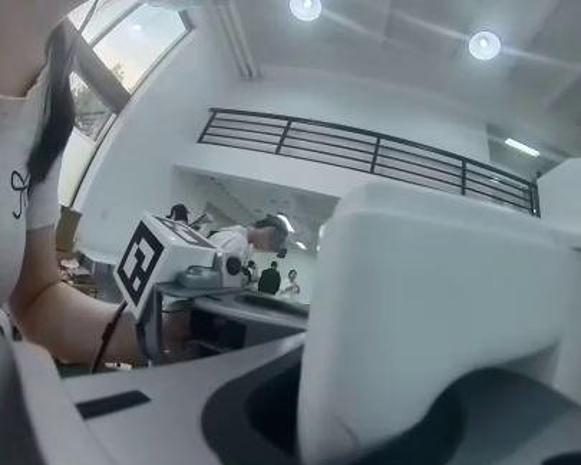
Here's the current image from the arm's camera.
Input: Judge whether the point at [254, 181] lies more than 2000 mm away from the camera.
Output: yep
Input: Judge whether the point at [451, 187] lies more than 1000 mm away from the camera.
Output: yep
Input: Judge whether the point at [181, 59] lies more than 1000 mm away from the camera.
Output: yep
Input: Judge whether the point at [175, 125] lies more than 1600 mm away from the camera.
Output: yep
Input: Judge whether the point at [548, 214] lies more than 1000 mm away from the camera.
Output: yep
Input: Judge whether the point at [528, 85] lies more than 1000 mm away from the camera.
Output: yep
